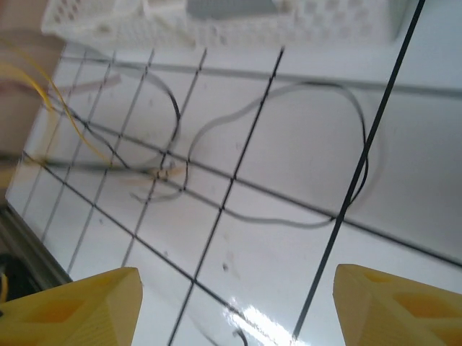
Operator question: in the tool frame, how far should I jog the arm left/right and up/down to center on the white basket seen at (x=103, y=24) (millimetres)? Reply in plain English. The sideways and vertical offset from the gripper's axis to the white basket seen at (x=103, y=24) is 145 mm to the left and 83 mm up.
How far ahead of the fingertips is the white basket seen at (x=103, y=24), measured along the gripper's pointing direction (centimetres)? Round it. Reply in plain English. Ignoring sideways offset, the white basket seen at (x=103, y=24) is ahead of the fingertips along the approach axis by 29 cm.
